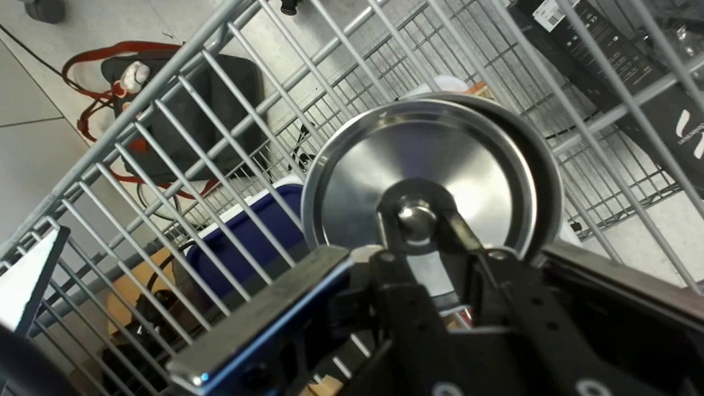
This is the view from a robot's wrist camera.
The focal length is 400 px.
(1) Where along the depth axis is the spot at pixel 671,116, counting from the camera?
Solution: Approx. 57.9cm.
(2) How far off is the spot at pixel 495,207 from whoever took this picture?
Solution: Approx. 17.3cm.
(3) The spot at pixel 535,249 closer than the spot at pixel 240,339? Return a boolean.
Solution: False
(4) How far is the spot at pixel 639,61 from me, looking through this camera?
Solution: Approx. 56.8cm.
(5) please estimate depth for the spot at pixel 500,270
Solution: Approx. 11.8cm.
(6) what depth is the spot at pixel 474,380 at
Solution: Approx. 7.7cm.
